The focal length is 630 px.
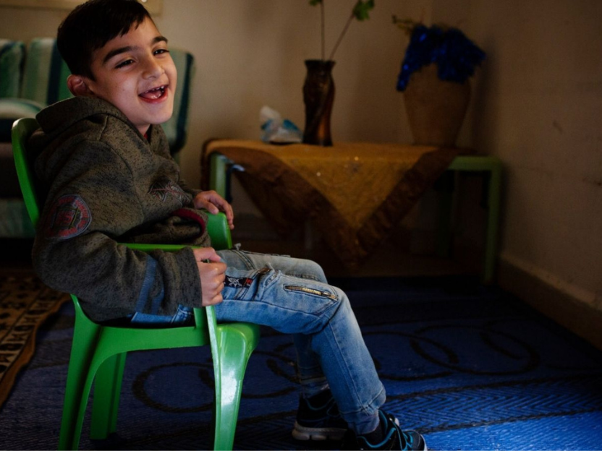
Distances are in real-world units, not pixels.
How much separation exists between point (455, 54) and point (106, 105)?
5.37 feet

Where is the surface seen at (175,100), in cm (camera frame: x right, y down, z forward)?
(-52, -52, 263)

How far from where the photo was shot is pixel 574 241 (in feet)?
6.08

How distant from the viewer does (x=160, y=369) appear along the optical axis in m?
1.49

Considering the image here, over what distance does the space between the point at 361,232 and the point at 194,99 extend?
118 cm

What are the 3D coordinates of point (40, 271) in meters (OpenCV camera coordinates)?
(-0.34, 0.06, 0.83)

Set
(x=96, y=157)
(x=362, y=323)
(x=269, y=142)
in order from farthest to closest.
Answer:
(x=269, y=142), (x=362, y=323), (x=96, y=157)

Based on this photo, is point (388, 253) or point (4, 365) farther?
point (388, 253)

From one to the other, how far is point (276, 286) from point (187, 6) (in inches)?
83.5

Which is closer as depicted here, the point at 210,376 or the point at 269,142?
the point at 210,376

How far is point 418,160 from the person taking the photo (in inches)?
84.5

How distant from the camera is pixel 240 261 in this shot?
42.8 inches

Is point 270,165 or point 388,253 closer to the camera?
point 270,165

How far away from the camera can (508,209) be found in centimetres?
227

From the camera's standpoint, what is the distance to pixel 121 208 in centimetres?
89

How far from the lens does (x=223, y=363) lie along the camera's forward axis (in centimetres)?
92

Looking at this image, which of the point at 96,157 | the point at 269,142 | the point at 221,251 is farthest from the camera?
the point at 269,142

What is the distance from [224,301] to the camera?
0.96 m

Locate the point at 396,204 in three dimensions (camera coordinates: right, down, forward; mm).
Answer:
(321, -71, 2120)

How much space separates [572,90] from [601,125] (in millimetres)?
181

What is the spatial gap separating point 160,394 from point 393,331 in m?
0.70

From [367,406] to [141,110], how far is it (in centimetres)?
60

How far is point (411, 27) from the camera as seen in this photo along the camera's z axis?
103 inches
